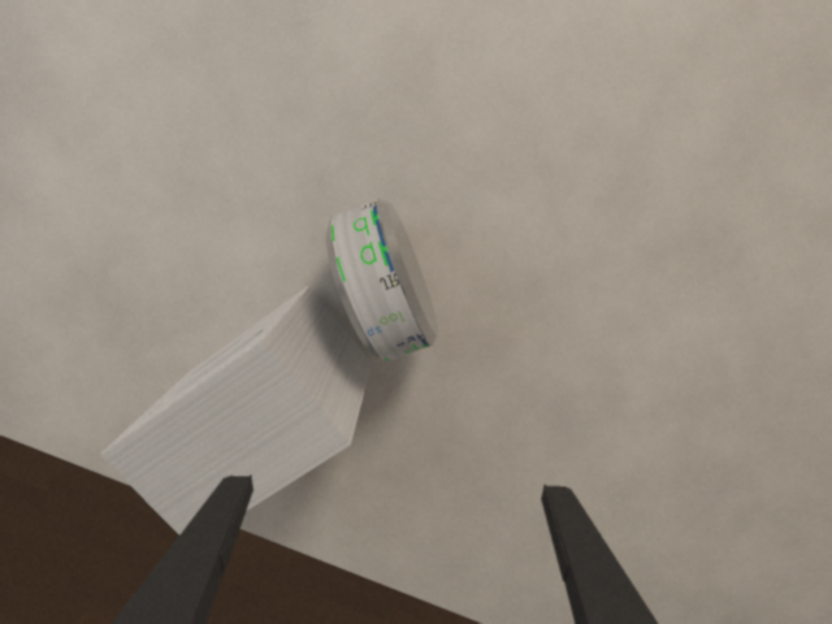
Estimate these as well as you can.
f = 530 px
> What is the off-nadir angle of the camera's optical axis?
approximately 17°
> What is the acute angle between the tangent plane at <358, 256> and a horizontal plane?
approximately 32°
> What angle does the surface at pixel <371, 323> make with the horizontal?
approximately 13°
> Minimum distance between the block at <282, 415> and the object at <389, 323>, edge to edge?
approximately 2 centimetres
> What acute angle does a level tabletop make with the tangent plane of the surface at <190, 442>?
approximately 0°
